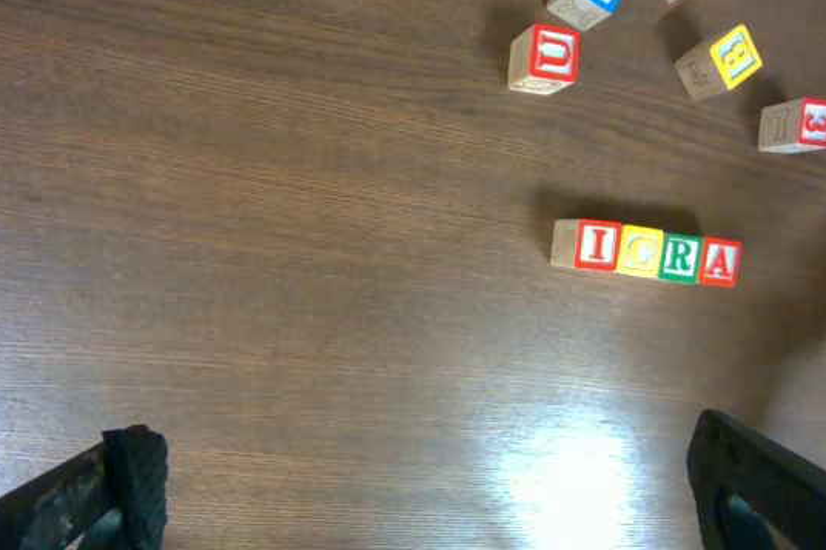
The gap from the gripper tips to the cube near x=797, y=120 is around 0.373 meters.
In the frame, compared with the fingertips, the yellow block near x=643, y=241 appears higher.
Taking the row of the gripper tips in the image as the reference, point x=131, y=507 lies below it.
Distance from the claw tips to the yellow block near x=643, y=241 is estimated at 0.266 meters.
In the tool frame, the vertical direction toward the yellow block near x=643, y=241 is down.
